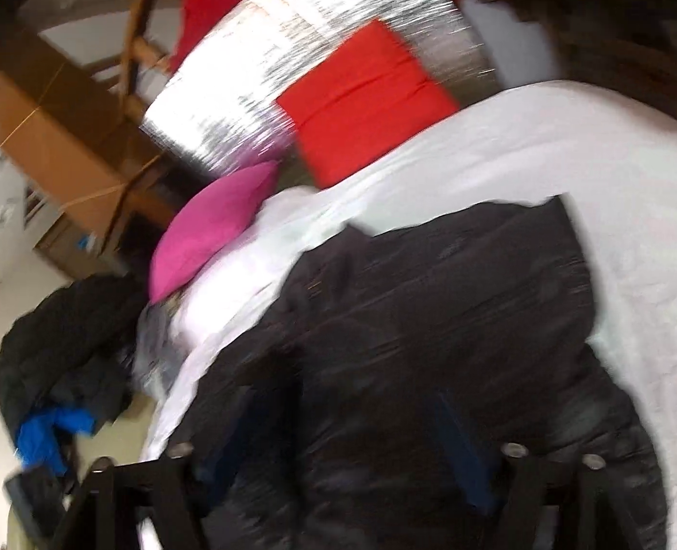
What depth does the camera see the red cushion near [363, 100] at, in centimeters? 62.6 cm.
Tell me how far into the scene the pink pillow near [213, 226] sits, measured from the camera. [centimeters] 56.4 cm.
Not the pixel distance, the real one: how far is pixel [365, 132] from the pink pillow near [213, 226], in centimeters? 39.2 cm.
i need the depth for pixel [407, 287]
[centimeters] 24.6 cm.
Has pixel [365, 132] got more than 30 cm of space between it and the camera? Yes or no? Yes.
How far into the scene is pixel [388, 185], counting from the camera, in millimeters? 446 mm.
